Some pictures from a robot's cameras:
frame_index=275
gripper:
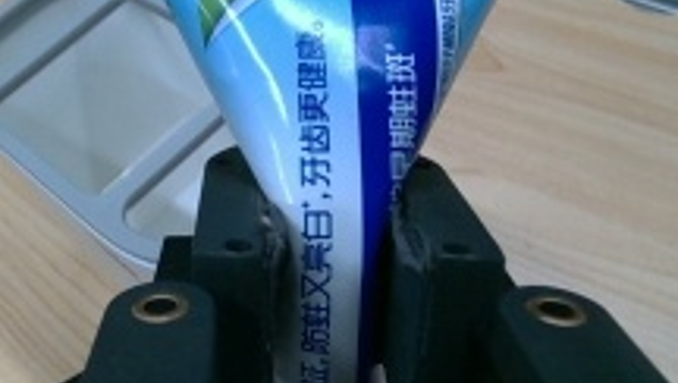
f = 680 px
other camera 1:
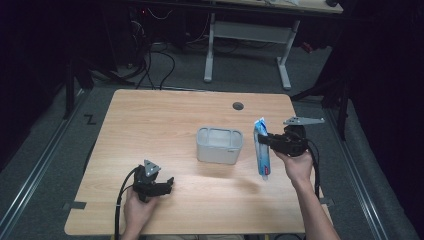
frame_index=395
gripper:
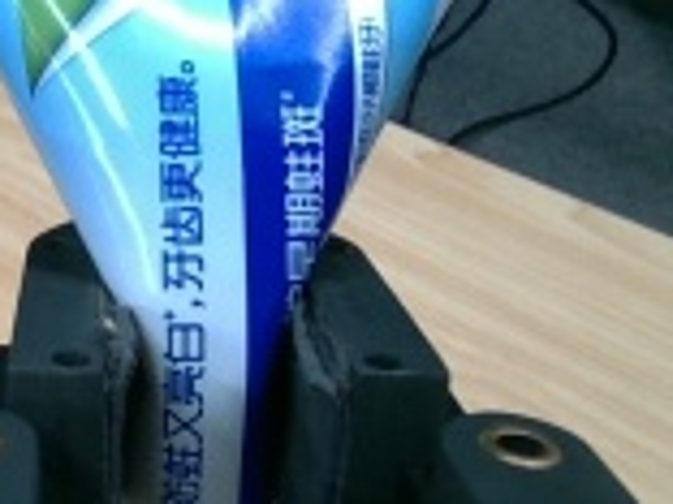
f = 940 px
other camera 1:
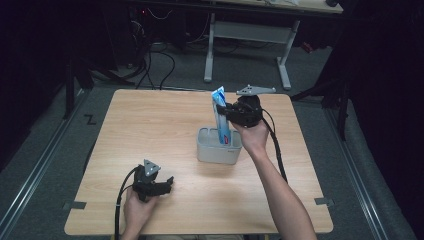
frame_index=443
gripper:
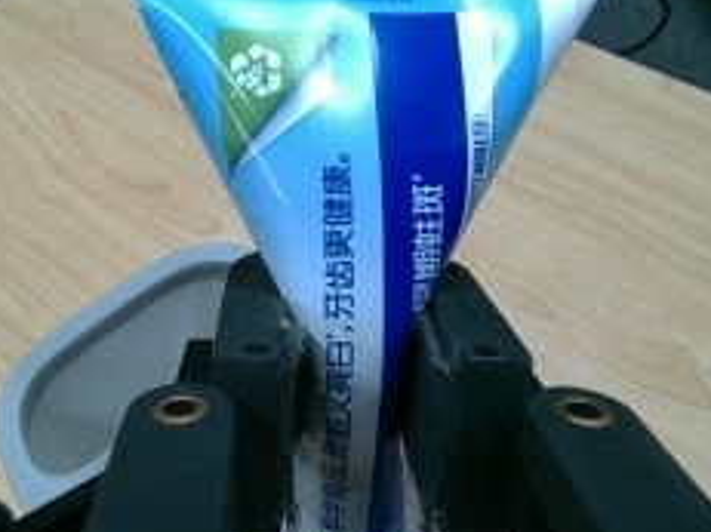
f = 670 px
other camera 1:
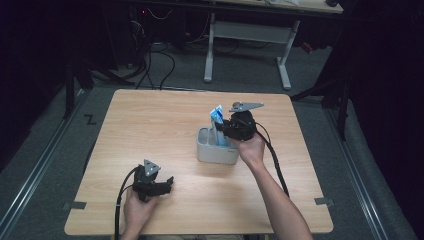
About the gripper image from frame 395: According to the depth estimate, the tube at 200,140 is 8.1 centimeters from the camera.
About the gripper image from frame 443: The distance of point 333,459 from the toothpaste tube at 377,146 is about 4.2 centimeters.
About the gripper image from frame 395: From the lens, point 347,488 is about 7.9 centimeters away.
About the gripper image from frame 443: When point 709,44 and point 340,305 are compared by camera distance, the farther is point 709,44.
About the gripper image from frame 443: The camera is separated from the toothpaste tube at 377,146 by 7.9 centimeters.
